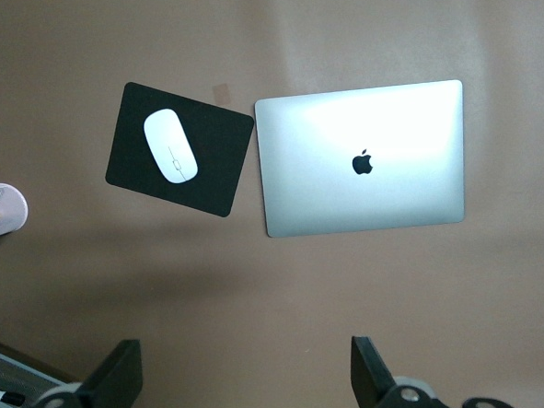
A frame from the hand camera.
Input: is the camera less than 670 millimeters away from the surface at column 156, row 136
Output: Yep
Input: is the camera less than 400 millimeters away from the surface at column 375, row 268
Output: Nope
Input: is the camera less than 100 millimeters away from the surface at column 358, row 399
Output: Nope
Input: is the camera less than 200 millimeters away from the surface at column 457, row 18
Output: Nope
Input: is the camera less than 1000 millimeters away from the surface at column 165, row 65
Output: Yep
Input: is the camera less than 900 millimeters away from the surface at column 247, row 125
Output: Yep
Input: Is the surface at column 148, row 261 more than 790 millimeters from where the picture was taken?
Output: Nope
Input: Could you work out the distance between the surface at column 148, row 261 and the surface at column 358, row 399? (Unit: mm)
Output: 504 millimeters
